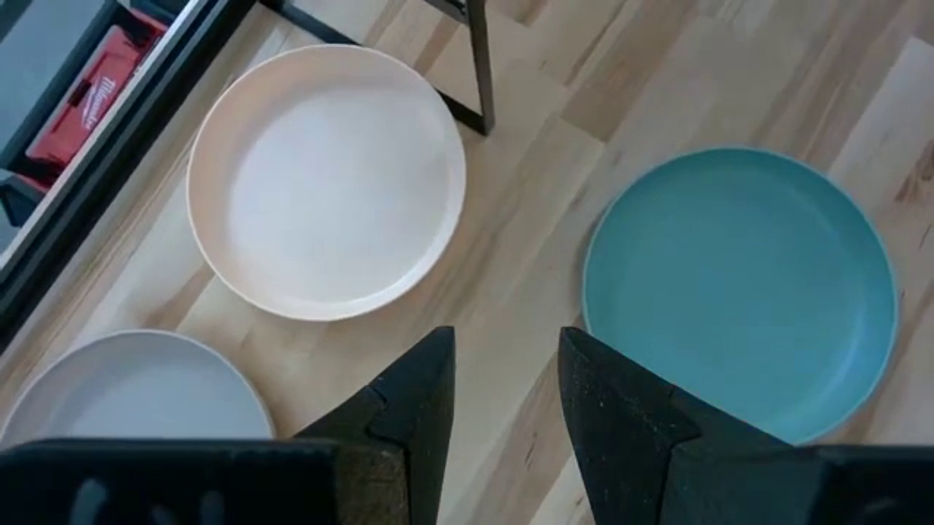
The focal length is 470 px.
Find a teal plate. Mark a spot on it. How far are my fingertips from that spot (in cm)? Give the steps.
Where the fingertips would meet: at (513, 349), depth ≈ 11.0 cm
Teal plate: at (740, 299), depth ≈ 30.3 cm
Forward = object depth − fingertip depth = 30.3 − 11.0 = 19.3 cm
Right of the fingertips ≈ 16.5 cm
Down from the fingertips ≈ 0.2 cm
Straight-line distance = √(forward² + right² + down²) = √(19.3² + 16.5² + 0.2²) = 25.4 cm
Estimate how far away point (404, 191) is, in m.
0.324
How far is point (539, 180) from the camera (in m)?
0.322
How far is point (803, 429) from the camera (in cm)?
28.3
